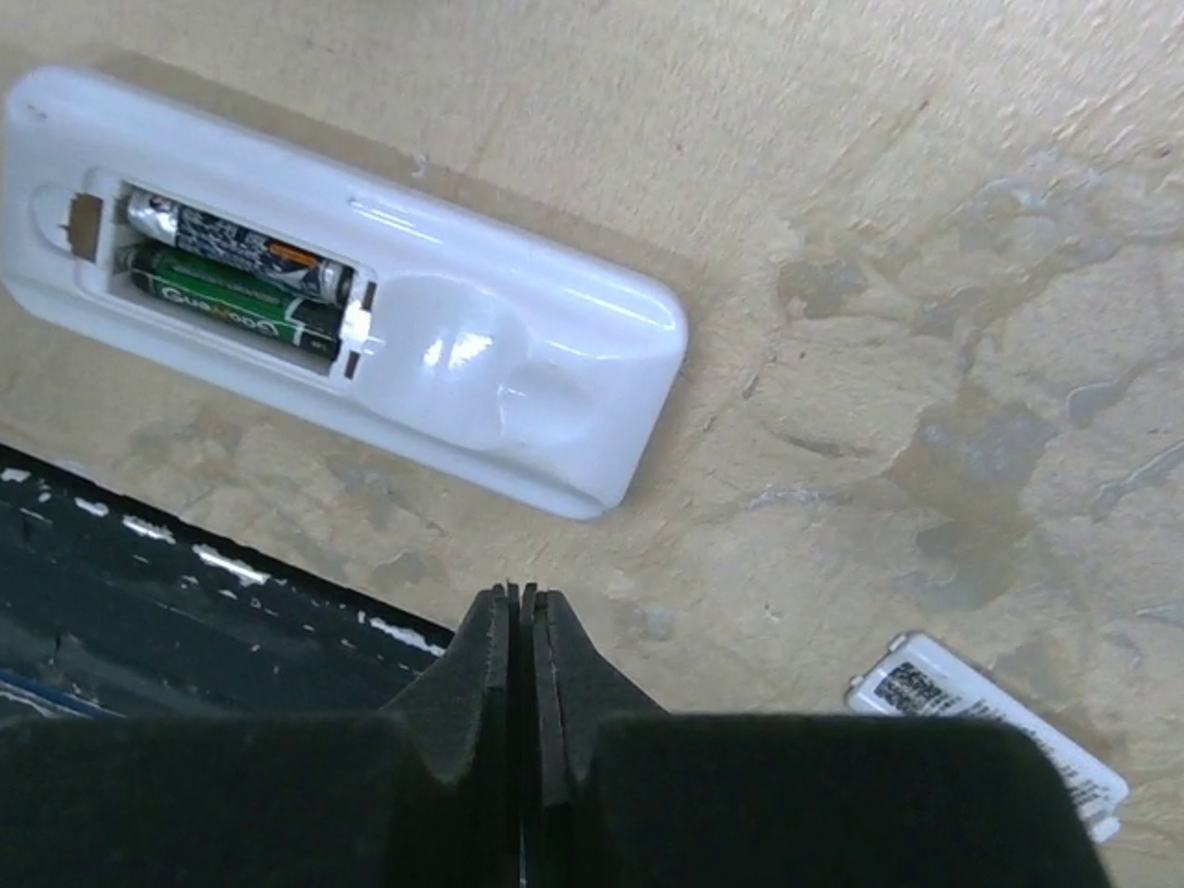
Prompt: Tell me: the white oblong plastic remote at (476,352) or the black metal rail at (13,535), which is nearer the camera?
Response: The white oblong plastic remote.

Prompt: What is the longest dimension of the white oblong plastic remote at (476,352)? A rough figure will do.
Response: 13 centimetres.

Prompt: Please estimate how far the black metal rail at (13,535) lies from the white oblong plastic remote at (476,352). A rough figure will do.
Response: 14 centimetres.

